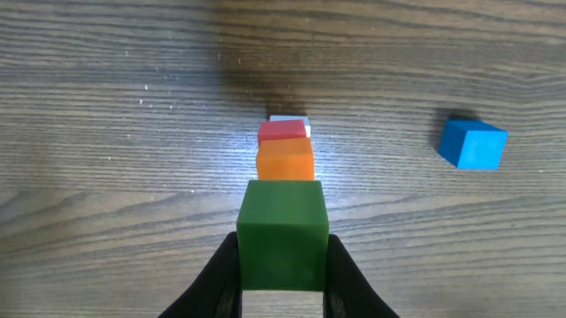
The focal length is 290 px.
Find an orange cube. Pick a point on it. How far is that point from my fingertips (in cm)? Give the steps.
Where the fingertips would meet: pixel (284, 247), depth: about 9.8 cm
Orange cube: pixel (286, 157), depth: about 12.6 cm
Forward = object depth - fingertip depth = 12.6 - 9.8 = 2.8 cm
Right of the fingertips: about 0.1 cm
Down from the fingertips: about -3.1 cm
Straight-line distance = sqrt(forward^2 + right^2 + down^2) = sqrt(2.8^2 + 0.1^2 + (-3.1)^2) = 4.2 cm
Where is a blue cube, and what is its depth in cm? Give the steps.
Pixel: (474, 140)
Opposite edges: (466, 168), (479, 121)
Size in pixels = sqrt((479 - 466)^2 + (168 - 121)^2) = 49 px
Real size: about 3.3 cm
Distance = focal length * real size / size in pixels = 290 * 3.3 / 49 = 19.5 cm
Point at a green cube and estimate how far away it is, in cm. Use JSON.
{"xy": [281, 224], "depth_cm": 8.1}
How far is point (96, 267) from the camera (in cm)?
25.1
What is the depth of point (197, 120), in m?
0.202
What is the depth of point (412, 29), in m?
0.180
